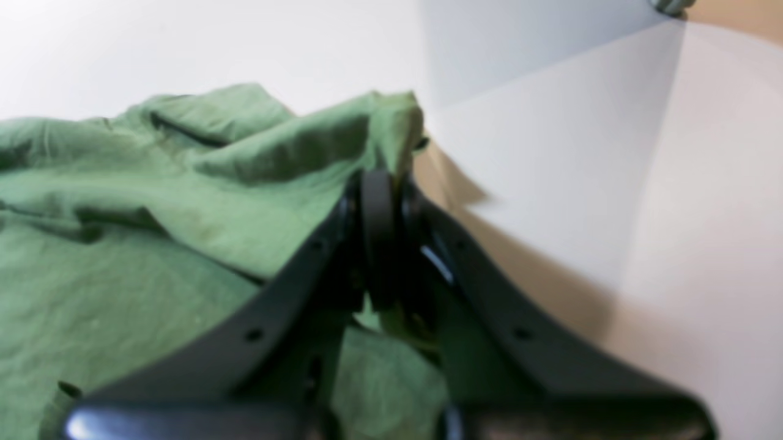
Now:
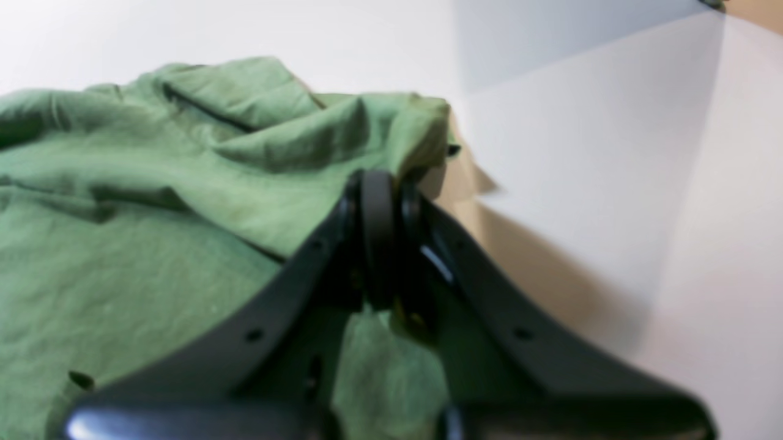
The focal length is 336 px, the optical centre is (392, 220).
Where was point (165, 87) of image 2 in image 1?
[152, 115]
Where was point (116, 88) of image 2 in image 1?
[105, 120]
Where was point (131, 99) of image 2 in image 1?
[120, 130]
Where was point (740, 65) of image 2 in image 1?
[702, 68]
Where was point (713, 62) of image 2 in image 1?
[677, 67]
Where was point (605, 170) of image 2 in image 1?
[584, 173]
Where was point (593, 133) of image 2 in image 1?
[570, 139]
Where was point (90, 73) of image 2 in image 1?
[79, 107]
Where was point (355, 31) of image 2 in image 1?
[337, 55]
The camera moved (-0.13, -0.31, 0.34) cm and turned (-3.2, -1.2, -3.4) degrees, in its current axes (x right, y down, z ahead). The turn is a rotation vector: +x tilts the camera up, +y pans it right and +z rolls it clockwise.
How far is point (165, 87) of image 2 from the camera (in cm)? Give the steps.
In image 1: (152, 115)
Lens distortion: small
Without the rotation = (152, 115) rotated by (3.2, 1.2, 3.4) degrees = (165, 82)
Disparity in y = 82 - 87 = -5 px, too small to triangulate
Estimated depth ≈ 17.6 cm
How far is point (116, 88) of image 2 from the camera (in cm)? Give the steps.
In image 1: (105, 120)
Lens distortion: small
Without the rotation = (105, 120) rotated by (3.2, 1.2, 3.4) degrees = (118, 84)
Disparity in y = 84 - 88 = -4 px, too small to triangulate
Estimated depth ≈ 18.1 cm
